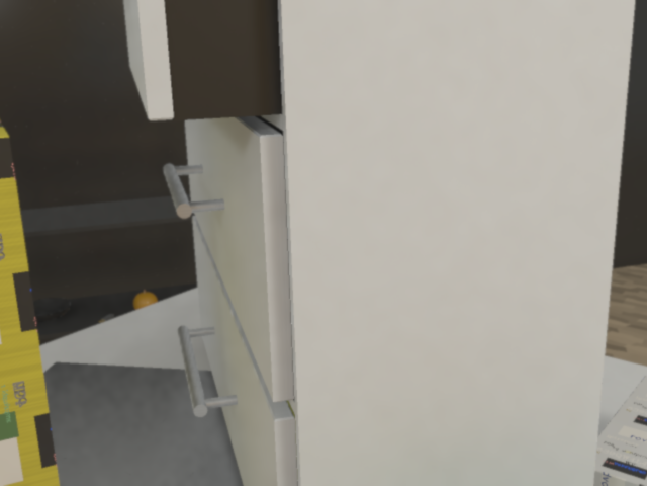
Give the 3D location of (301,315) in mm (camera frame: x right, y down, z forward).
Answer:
(-12, 38, 404)

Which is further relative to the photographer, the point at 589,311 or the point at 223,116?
the point at 589,311

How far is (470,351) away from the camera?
1.435 ft

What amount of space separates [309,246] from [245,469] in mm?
277

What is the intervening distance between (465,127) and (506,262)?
82mm

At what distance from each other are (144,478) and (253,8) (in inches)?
17.40

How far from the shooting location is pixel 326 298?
15.94 inches

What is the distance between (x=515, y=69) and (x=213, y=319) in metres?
0.435

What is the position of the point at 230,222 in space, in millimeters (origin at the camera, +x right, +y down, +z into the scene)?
(-65, -15, 533)

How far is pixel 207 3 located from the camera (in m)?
0.362

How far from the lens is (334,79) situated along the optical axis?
1.228 ft

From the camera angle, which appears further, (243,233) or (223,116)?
(243,233)

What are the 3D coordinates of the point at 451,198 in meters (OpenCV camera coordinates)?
(0.068, -0.024, 0.408)

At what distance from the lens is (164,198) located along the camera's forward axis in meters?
2.161

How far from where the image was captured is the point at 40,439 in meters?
0.474

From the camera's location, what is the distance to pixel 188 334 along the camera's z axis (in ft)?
2.394

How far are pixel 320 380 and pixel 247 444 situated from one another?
180 mm

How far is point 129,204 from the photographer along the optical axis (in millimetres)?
2113

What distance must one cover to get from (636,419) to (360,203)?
0.351 m

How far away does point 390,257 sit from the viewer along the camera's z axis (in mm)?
408
